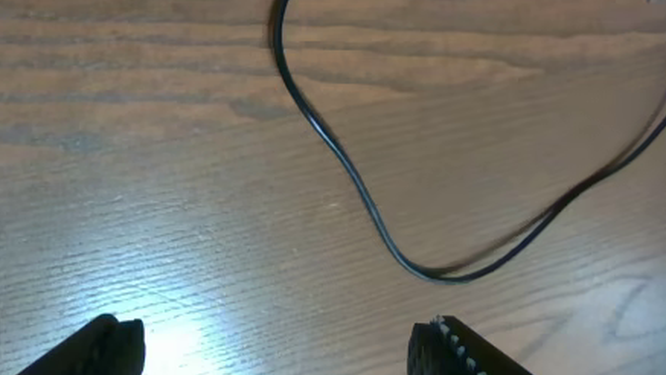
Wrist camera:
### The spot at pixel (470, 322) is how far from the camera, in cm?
The depth is 34.4 centimetres.

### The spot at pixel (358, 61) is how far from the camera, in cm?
The depth is 26.7 centimetres.

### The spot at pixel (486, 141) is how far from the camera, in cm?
The depth is 32.0 centimetres.

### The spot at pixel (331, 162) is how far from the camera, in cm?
The depth is 27.1 centimetres.

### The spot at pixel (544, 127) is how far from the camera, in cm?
The depth is 34.2 centimetres.

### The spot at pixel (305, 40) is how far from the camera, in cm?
The depth is 25.0 centimetres.

